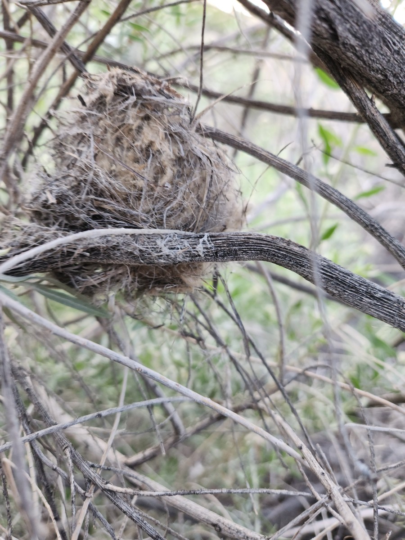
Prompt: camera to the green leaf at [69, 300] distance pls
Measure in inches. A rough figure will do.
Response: Its depth is about 7 in.

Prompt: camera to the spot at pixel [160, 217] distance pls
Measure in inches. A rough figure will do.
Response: Its depth is about 7 in.

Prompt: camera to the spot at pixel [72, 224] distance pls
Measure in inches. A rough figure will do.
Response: Its depth is about 7 in.

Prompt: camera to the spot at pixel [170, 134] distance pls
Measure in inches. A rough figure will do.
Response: Its depth is about 7 in.

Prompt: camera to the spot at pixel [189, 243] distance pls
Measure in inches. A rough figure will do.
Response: Its depth is about 7 in.

